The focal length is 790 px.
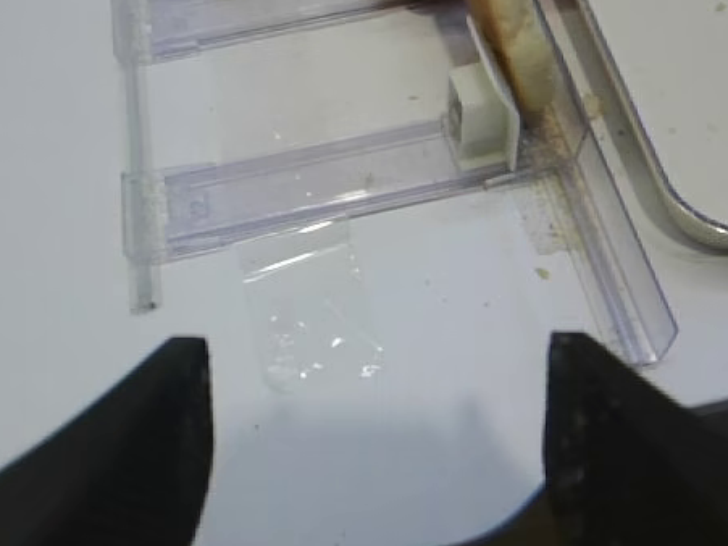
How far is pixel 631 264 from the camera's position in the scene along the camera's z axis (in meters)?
0.292

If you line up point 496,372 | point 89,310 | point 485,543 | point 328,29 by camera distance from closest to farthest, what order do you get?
point 485,543 → point 496,372 → point 89,310 → point 328,29

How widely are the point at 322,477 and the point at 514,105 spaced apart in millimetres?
142

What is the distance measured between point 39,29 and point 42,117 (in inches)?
2.03

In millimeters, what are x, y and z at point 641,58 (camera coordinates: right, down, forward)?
(117, -90, 327)

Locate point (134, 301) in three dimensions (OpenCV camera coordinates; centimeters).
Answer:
(-8.6, 1.0, 30.0)

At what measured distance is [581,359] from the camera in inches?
4.17

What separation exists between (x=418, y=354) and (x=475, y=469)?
0.043 metres

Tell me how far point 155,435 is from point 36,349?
0.221 meters

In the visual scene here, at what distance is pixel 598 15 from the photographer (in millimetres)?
339

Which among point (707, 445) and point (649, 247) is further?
point (649, 247)

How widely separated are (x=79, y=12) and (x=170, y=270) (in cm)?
14.8

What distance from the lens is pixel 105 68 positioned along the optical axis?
1.147 feet

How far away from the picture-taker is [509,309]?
28.8 centimetres

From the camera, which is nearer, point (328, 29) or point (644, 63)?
point (644, 63)

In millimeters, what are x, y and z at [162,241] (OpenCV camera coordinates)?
(-79, -12, 310)

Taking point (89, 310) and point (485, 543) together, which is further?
point (89, 310)

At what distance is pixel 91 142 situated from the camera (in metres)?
0.333

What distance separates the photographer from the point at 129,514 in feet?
0.290

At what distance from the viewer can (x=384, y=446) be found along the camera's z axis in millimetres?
271

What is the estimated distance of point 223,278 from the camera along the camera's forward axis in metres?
0.301

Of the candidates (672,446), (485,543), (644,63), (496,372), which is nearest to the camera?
(672,446)

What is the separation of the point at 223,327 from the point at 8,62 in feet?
0.558
